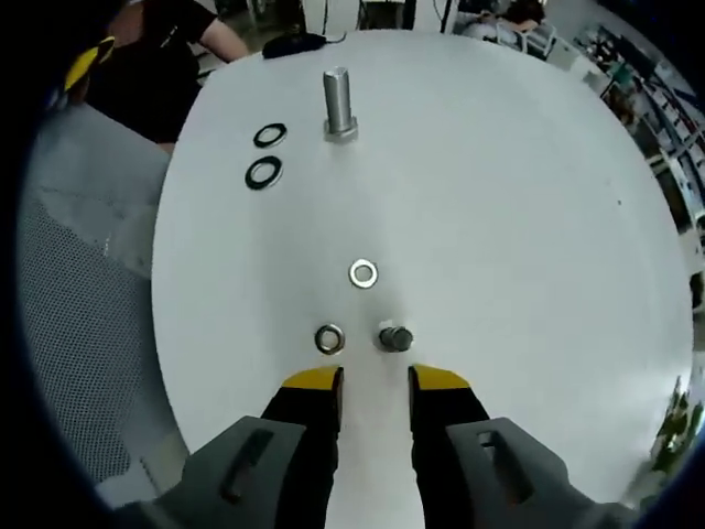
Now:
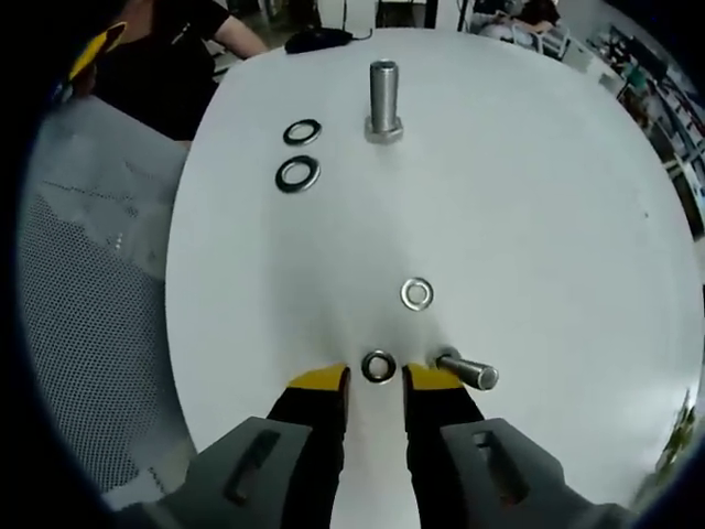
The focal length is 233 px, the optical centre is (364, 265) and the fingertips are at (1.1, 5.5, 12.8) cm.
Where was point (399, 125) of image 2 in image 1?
[354, 125]
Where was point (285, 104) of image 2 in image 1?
[258, 108]
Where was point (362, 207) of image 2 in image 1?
[318, 200]
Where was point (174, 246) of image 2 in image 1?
[159, 245]
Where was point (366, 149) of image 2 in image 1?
[325, 148]
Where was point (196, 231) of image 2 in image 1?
[178, 229]
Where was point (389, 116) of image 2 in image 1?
[344, 117]
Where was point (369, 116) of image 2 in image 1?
[327, 118]
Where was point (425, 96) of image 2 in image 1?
[386, 96]
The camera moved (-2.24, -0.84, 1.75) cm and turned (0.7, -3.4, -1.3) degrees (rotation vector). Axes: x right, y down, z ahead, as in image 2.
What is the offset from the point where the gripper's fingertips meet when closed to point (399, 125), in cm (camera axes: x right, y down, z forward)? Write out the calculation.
In image 1: (354, 125)
Lens distortion: too large to triangulate
Depth ≈ 16.0 cm
Right of the camera ≈ 2.8 cm
Down from the camera ≈ -11.2 cm
From the fingertips = (right, down, depth) − fingertips = (2.8, -11.2, 16.0) − (1.1, 5.5, 12.8) = (1.7, -16.7, 3.2) cm
Would closing now pinch that exact spot? no
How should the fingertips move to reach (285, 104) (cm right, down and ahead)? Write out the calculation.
In image 1: (258, 108)
Lens distortion: too large to triangulate
Depth ≈ 19.9 cm
Right of the camera ≈ -8.6 cm
Down from the camera ≈ -17.6 cm
From the fingertips = (right, down, depth) − fingertips = (-8.6, -17.6, 19.9) − (1.1, 5.5, 12.8) = (-9.7, -23.1, 7.1) cm
Would closing now pinch that exact spot? no
